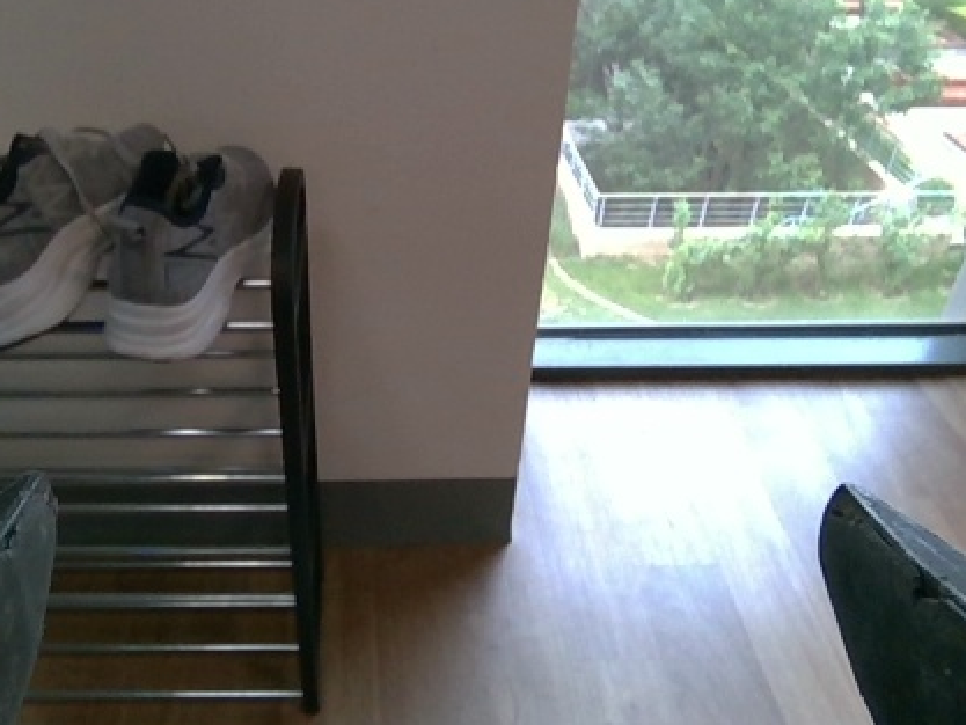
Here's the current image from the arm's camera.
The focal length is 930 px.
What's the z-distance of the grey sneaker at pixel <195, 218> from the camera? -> 605mm
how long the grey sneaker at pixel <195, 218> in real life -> 140mm
